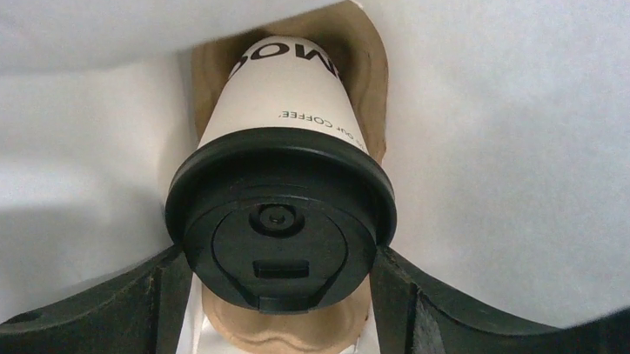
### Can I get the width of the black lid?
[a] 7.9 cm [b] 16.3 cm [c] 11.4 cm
a

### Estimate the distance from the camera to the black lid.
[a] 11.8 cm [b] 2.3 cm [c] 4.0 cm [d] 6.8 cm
a

